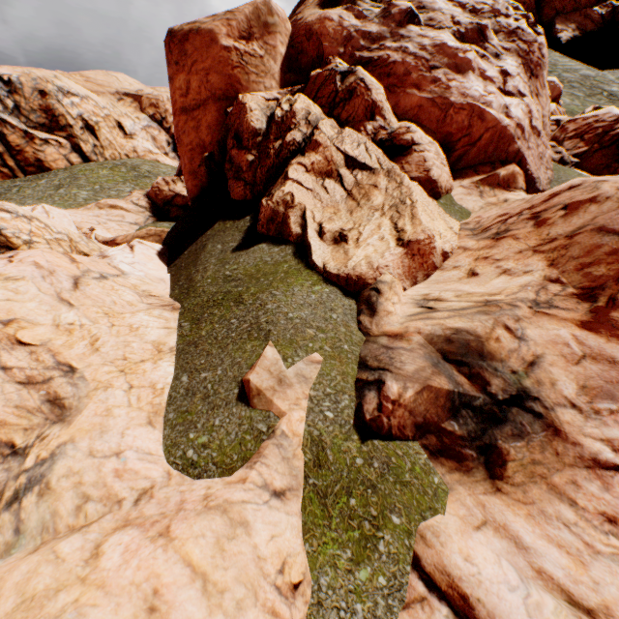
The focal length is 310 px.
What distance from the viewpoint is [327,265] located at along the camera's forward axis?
5090 millimetres

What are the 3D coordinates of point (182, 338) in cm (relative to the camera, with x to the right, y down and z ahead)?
(-188, 44, 457)

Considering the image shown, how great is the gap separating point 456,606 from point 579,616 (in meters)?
0.88

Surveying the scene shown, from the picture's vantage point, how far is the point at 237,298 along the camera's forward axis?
486 centimetres

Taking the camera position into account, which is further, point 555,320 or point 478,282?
point 478,282

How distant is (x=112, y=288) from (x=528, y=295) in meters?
6.44

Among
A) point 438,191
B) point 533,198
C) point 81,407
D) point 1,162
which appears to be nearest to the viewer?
point 81,407

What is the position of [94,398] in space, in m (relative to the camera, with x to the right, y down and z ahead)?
(-2.42, 1.01, 3.48)

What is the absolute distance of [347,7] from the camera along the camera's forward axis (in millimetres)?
9617

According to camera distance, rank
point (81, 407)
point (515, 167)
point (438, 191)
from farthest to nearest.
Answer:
point (515, 167), point (438, 191), point (81, 407)

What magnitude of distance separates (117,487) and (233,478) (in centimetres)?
104

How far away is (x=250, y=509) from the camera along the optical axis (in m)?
2.60

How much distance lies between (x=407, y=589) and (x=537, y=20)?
218 ft

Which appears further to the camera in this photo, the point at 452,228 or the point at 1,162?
the point at 1,162

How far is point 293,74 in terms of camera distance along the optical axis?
9.75 m

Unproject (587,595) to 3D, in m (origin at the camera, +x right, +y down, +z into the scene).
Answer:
(2.17, 2.23, 2.42)

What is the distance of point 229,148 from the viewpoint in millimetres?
7457

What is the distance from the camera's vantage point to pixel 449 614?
2326 mm

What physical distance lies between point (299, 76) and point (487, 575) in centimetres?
1209

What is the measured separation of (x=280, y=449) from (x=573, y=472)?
2.88 m

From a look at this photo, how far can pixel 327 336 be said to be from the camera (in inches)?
163

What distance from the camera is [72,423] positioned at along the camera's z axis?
10.5 feet

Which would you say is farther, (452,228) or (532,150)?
(532,150)
